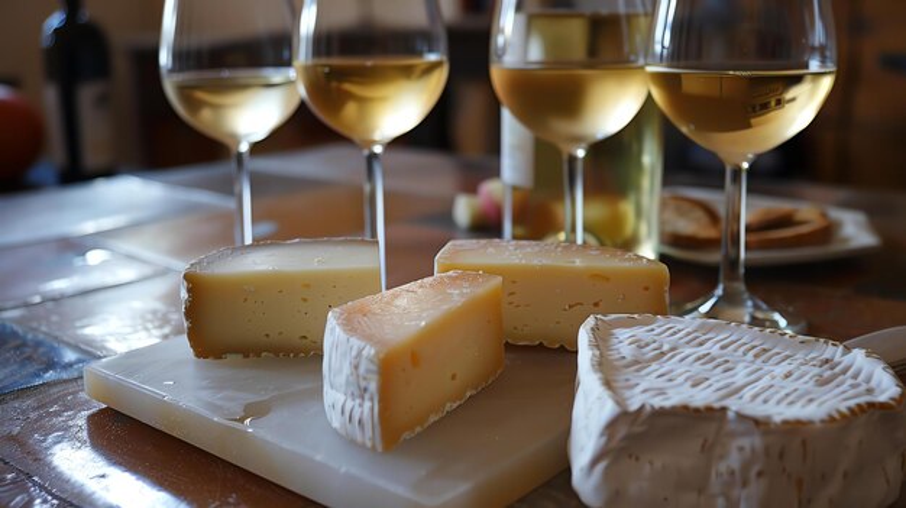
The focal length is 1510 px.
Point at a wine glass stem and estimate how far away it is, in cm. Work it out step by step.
Position in the image: (375, 206)
Edges: (371, 146), (381, 290)
Span in the image = sqrt((381 - 371)**2 + (290 - 146)**2) = 144 px
Real span ~ 8.1 cm
Distance from the camera = focal length * real span / span in the image = 1510 * 8.1 / 144 = 84.9 cm
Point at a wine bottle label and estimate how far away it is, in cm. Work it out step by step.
Position in the image: (86, 129)
Edges: (78, 86), (91, 174)
Span in the image = sqrt((91 - 78)**2 + (174 - 86)**2) = 89 px
Real span ~ 8.2 cm
Distance from the camera = focal length * real span / span in the image = 1510 * 8.2 / 89 = 139.1 cm
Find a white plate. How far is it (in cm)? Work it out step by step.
Position in the image: (840, 245)
Edges: (663, 245), (880, 239)
Span in the image = sqrt((880 - 663)**2 + (245 - 239)**2) = 217 px
Real span ~ 12.8 cm
Distance from the camera = focal length * real span / span in the image = 1510 * 12.8 / 217 = 89.1 cm
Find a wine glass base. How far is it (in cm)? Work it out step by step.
Position in the image: (741, 313)
Edges: (672, 308), (805, 322)
Span in the image = sqrt((805 - 672)**2 + (322 - 308)**2) = 134 px
Real span ~ 6.9 cm
Distance from the camera = focal length * real span / span in the image = 1510 * 6.9 / 134 = 77.8 cm
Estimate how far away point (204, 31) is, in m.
0.867
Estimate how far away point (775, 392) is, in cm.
58.7
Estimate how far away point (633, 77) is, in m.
0.799
